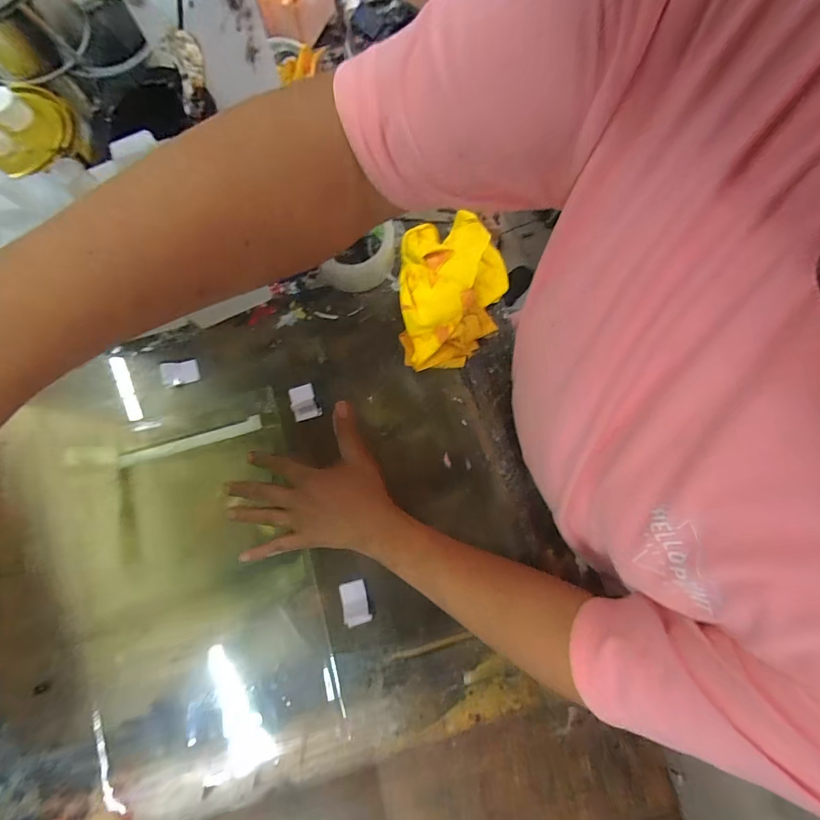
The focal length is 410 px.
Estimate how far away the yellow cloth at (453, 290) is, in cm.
49.4
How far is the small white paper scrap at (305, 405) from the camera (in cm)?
48.6
